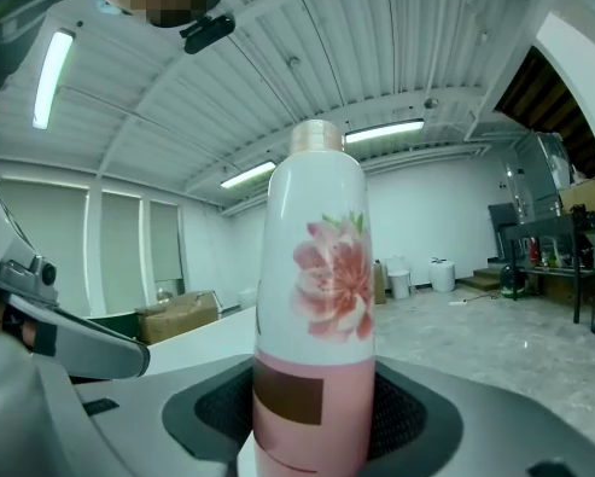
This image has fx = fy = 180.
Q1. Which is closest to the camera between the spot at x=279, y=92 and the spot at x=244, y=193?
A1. The spot at x=279, y=92

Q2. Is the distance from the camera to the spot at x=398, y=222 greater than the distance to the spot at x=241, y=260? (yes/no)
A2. No

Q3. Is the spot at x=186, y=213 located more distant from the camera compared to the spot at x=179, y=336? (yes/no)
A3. Yes

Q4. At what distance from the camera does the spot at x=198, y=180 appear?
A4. ~3.3 m

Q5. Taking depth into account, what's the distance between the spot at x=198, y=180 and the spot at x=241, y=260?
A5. ~2.2 m

